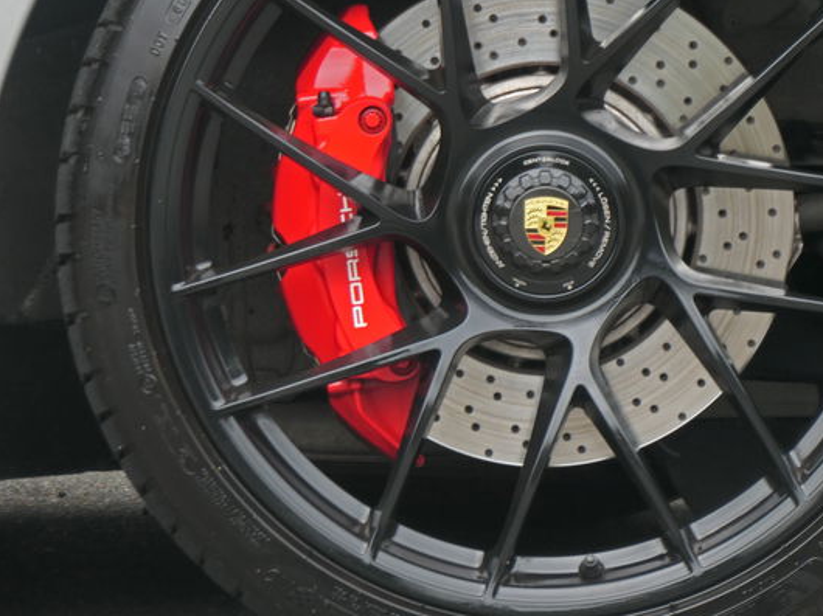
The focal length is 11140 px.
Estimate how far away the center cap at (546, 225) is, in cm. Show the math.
Endpoints: (546, 150), (546, 301)
Real span ~ 10.5 cm
Apparent span = 301 - 150 = 151 px
Distance from the camera = focal length * real span / apparent span = 11140 * 10.5 / 151 = 774.6 cm
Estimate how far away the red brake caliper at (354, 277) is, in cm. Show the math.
Endpoints: (348, 6), (388, 457)
Real span ~ 31.8 cm
Apparent span = sqrt((388 - 348)**2 + (457 - 6)**2) = 453 px
Distance from the camera = focal length * real span / apparent span = 11140 * 31.8 / 453 = 782.0 cm
